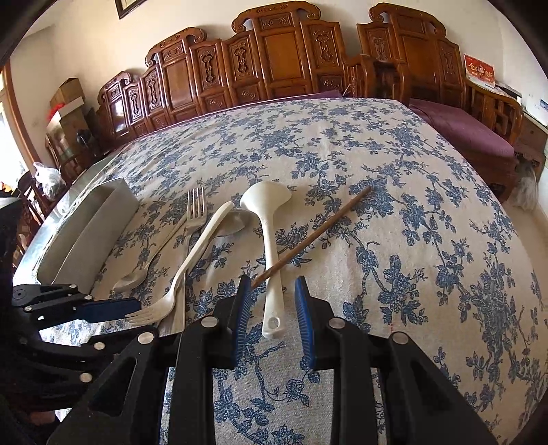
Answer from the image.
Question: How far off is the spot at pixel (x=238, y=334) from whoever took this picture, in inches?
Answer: It's 3.0in away.

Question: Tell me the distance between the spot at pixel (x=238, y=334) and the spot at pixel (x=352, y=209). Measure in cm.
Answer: About 16.3cm apart.

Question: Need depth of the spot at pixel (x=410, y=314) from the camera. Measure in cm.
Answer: 11.7cm from the camera.

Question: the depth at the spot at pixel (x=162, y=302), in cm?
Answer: The camera is 15.7cm from the spot at pixel (x=162, y=302).

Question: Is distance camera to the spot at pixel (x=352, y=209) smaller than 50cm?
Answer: yes

